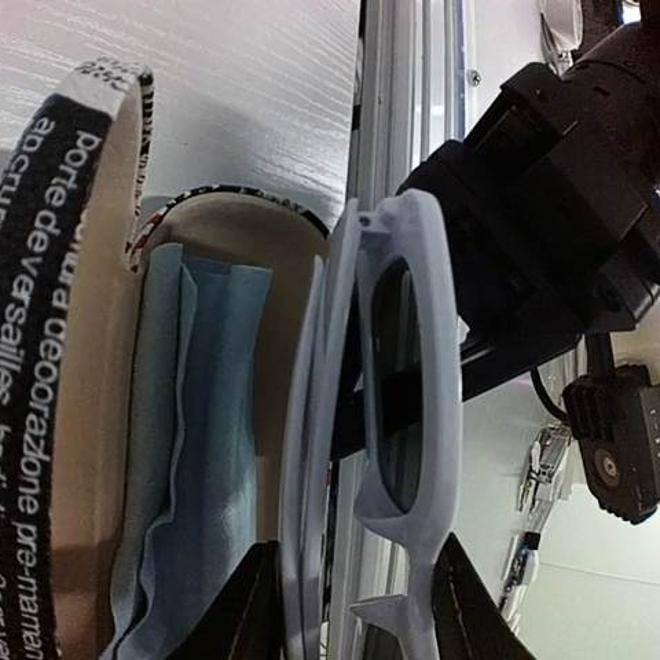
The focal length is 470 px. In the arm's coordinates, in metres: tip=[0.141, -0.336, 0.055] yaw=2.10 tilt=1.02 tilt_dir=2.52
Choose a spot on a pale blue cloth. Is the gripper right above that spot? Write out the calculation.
Pale blue cloth: at (194, 454)
Where the gripper would land: (250, 529)
Gap right in the image ≈ -0.012 m
Gap up in the image ≈ 0.023 m
Image right, in the arm's axes = (cos(yaw), sin(yaw)) = (cos(2.10), sin(2.10)) = (-0.505, 0.863)
Image up, in the arm's axes = (-sin(yaw), cos(yaw)) = (-0.863, -0.505)
Move = gap right * image right + gap up * image up = -0.012 * (-0.505, 0.863) + 0.023 * (-0.863, -0.505) = (-0.014, -0.022) m
New position = tip + move = (0.141, -0.336) + (-0.014, -0.022) = (0.127, -0.358) m
Length of the move = sqrt((-0.014)^2 + (-0.022)^2) = 0.026 m
Lined up (within 0.02 m)? 0.026 >= 0.02, so no
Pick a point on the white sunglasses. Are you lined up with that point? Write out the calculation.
White sunglasses: at (388, 413)
Where the gripper would land: (250, 529)
Gap right in the image ≈ 0.003 m
Gap up in the image ≈ 0.037 m
Image right, in the arm's axes = (cos(yaw), sin(yaw)) = (cos(2.10), sin(2.10)) = (-0.505, 0.863)
Image up, in the arm's axes = (-sin(yaw), cos(yaw)) = (-0.863, -0.505)
Move = gap right * image right + gap up * image up = 0.003 * (-0.505, 0.863) + 0.037 * (-0.863, -0.505) = (-0.033, -0.016) m
New position = tip + move = (0.141, -0.336) + (-0.033, -0.016) = (0.108, -0.352) m
Length of the move = sqrt((-0.033)^2 + (-0.016)^2) = 0.037 m
Lined up (within 0.02 m)? 0.037 >= 0.02, so no
